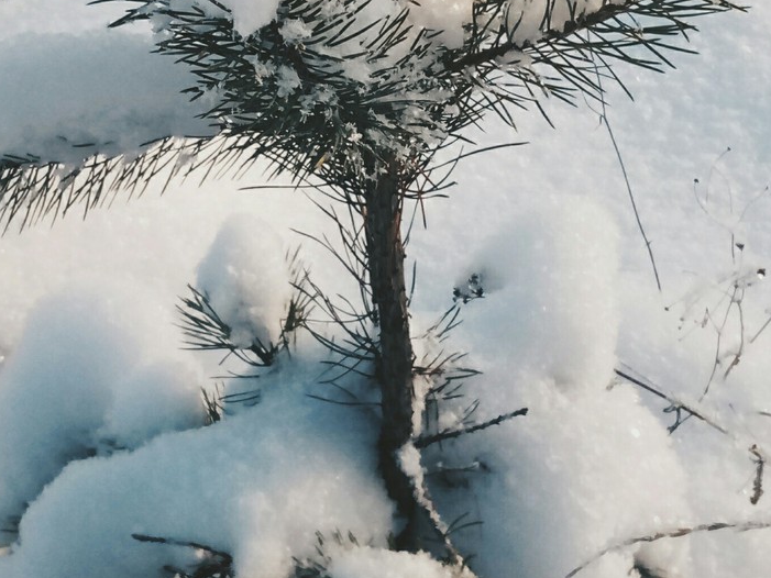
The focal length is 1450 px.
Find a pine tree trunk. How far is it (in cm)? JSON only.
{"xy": [394, 337], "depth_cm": 48.9}
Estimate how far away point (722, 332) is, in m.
0.696
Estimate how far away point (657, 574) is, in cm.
54.0
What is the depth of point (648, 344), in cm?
69.4
